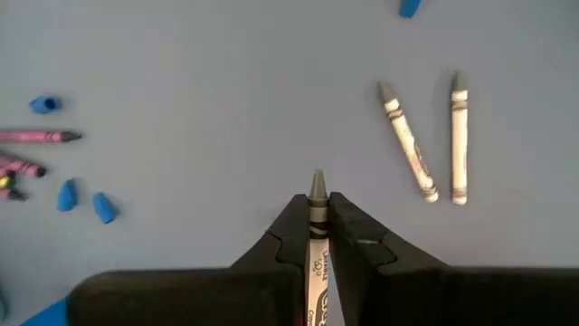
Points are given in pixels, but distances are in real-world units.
**Distance of pixel (x=89, y=39) relative to pixel (x=436, y=106)? No need to be exact.**
Somewhere around 238 millimeters.

**How far from pixel (x=30, y=129) is pixel (x=359, y=282)? No need to be exact.**
Estimated: 268 millimeters.

**What's the z-distance of pixel (x=30, y=129) from the camera? No need to be exact.**
Looks like 221 millimeters.

**For the log: distance between pixel (x=461, y=130) and pixel (x=209, y=168)? No need to be exact.**
roughly 175 millimeters

**Looking at this photo, what's the depth of pixel (x=163, y=25)? No need to be exact.**
192 millimeters or so.

**How far into the scene is pixel (x=436, y=106), counting from the camera? No need to be exact.**
Looks like 192 millimeters.

**Do you think pixel (x=359, y=282) or pixel (x=89, y=39) is closer to the camera?**
The nearer one is pixel (x=359, y=282).

**Which is the more distant of pixel (x=209, y=168) and pixel (x=461, y=130)?**
Farther: pixel (x=209, y=168)

